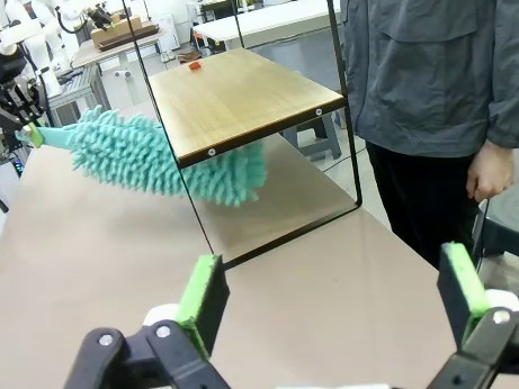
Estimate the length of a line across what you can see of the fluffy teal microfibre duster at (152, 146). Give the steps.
Real span ≈ 9.3 cm
Edge pixels: (144, 190), (158, 122)
Span in the image = √((158 − 144)² + (190 − 122)²) = 69 px
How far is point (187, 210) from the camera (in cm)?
59.7
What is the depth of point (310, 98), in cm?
47.7
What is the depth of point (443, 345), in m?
0.331
